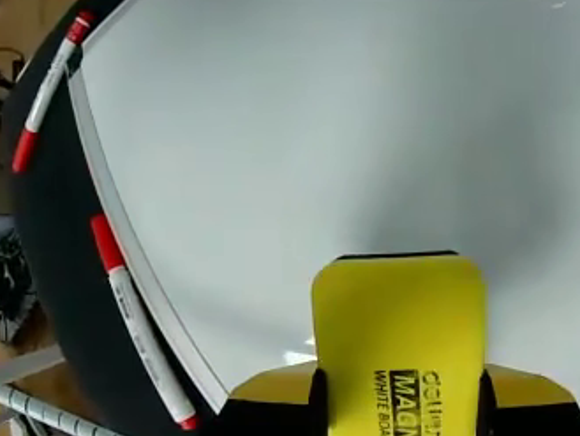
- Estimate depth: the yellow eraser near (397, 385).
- About 8.7 centimetres.
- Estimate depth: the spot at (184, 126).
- About 20.9 centimetres.
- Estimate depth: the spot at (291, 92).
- About 18.9 centimetres.
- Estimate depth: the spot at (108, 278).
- About 22.9 centimetres.
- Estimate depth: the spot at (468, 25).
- About 16.0 centimetres.
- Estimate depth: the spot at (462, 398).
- About 8.1 centimetres.
